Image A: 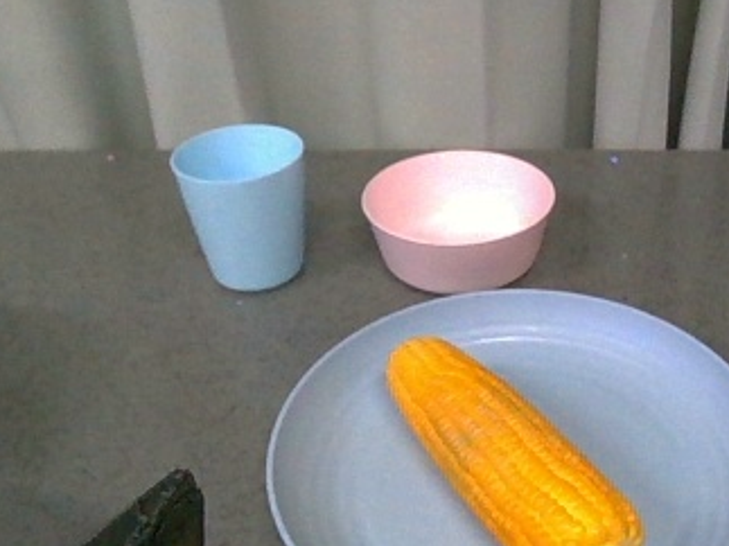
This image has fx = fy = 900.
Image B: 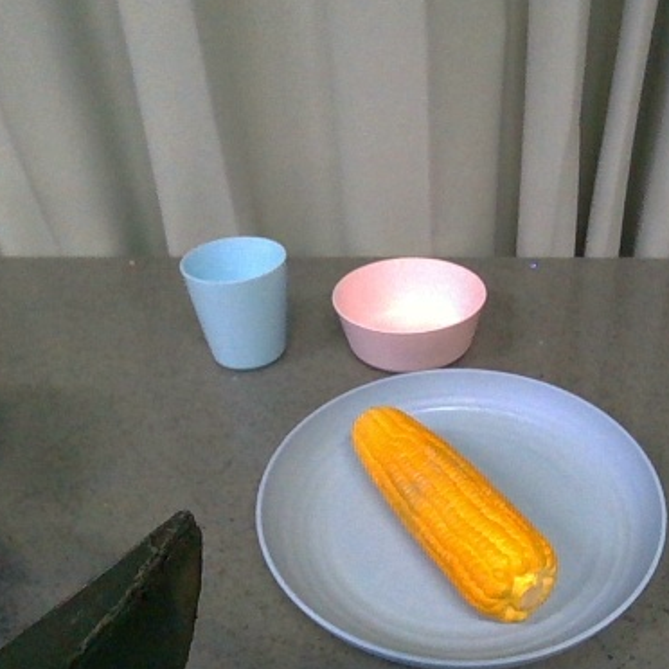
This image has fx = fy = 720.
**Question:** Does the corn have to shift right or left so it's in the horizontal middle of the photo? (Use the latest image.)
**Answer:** left

